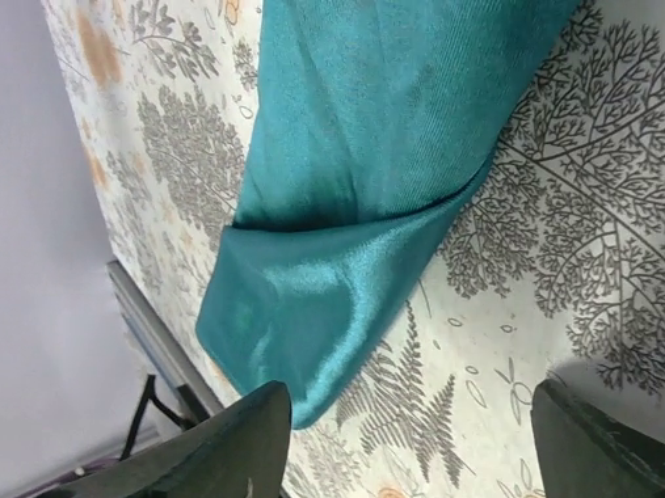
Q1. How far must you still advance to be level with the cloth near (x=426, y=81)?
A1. approx. 1.1in

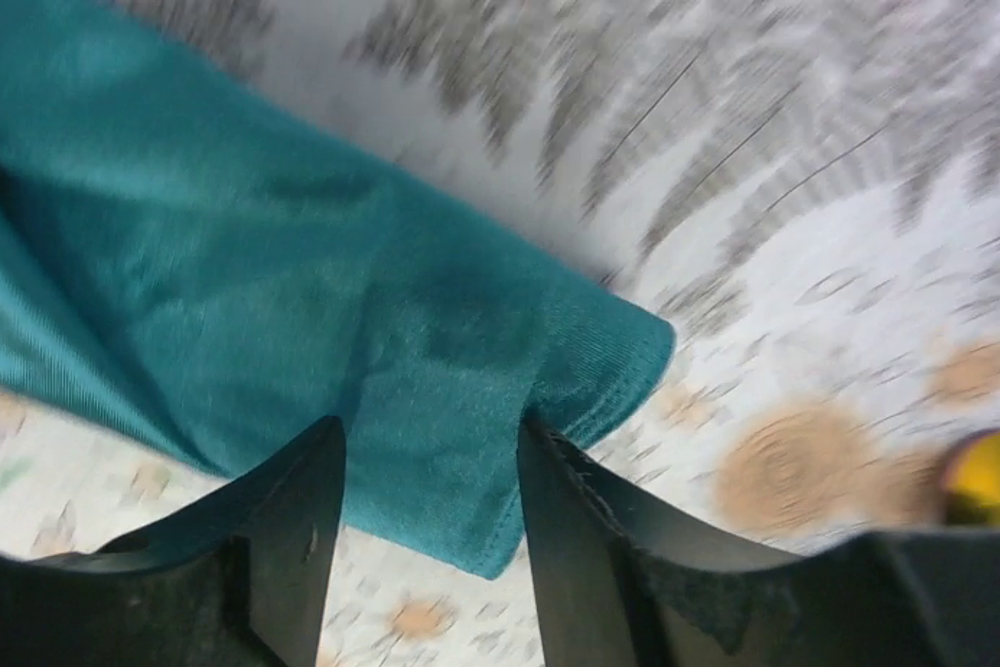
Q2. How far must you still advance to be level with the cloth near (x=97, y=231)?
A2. approx. 1.1in

